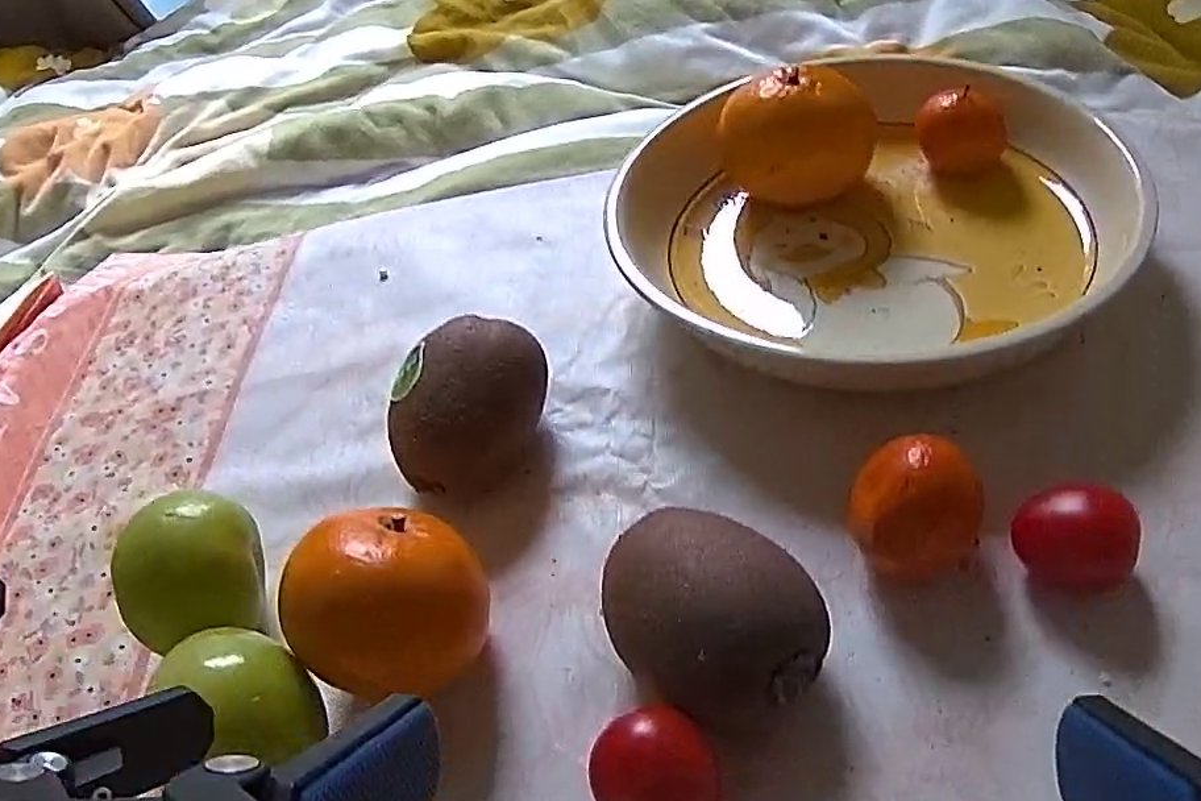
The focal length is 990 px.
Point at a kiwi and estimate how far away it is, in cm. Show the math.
Position in the image: (717, 617)
Endpoints: (653, 687), (772, 541)
Size in the image = √((772 - 653)² + (687 - 541)²) = 188 px
True size ≈ 4.6 cm
Distance = focal length × true size / size in the image = 990 × 4.6 / 188 = 24.2 cm
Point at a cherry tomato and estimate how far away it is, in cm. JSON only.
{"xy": [651, 766], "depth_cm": 21.5}
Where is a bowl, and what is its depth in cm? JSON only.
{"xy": [914, 278], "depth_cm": 34.0}
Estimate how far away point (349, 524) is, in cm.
24.5
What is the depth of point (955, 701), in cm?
24.2
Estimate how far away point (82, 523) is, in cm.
32.3
